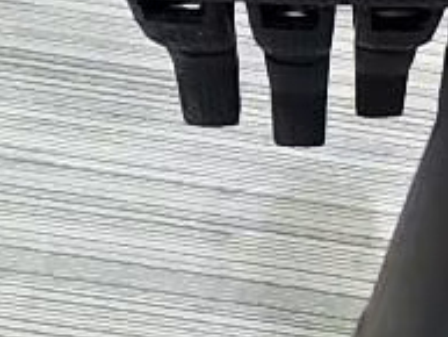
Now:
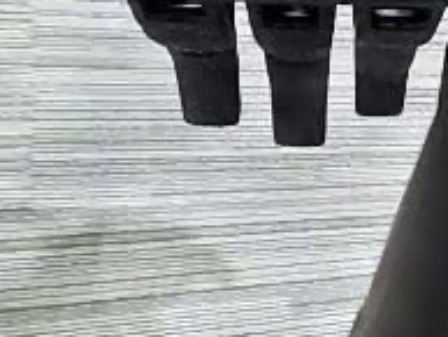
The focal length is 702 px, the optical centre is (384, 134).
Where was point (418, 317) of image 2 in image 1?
on the gripper
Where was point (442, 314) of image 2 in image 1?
on the gripper
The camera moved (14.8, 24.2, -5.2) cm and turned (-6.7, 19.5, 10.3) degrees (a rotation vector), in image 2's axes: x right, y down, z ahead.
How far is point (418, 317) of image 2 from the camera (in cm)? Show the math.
In image 1: it moves with the camera, so can't triangulate
Depth by eye ≈ 8.2 cm
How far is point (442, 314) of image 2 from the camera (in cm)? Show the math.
In image 1: it moves with the camera, so can't triangulate
Depth by eye ≈ 7.9 cm
